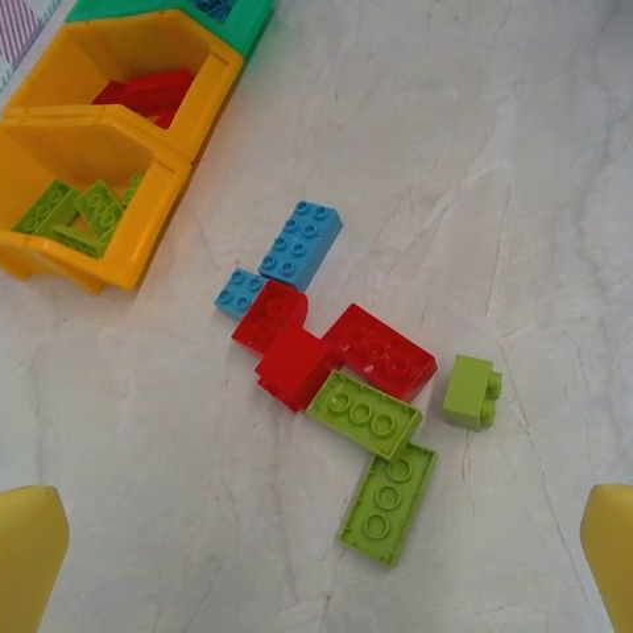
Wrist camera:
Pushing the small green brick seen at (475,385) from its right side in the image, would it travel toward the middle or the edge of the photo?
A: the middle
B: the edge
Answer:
A
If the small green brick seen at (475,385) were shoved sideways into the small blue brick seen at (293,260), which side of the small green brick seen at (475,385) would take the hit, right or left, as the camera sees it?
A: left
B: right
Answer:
A
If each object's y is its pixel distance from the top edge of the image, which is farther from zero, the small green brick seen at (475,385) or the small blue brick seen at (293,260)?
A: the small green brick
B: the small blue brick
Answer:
A
